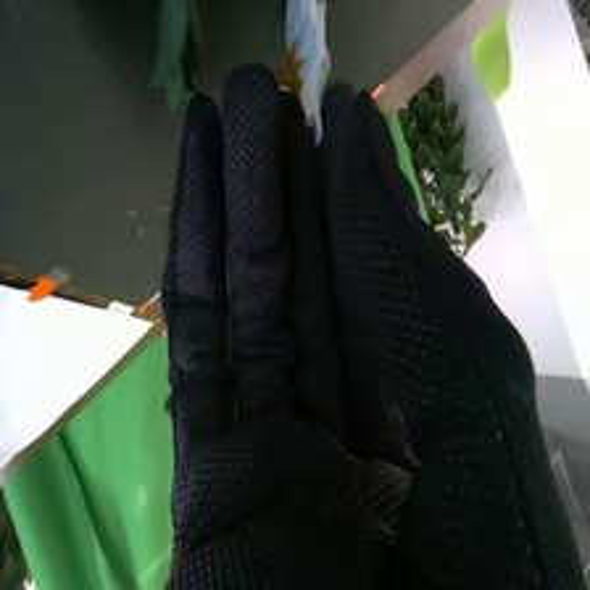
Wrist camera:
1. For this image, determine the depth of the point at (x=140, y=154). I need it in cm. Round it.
About 13 centimeters.
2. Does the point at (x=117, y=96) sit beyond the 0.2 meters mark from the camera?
No.
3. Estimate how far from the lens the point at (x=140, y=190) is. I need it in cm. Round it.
About 15 centimeters.
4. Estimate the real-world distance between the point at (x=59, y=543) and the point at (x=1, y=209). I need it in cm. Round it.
About 147 centimeters.
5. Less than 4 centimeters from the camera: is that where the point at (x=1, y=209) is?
No.
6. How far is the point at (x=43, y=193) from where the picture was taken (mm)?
About 112 millimeters.
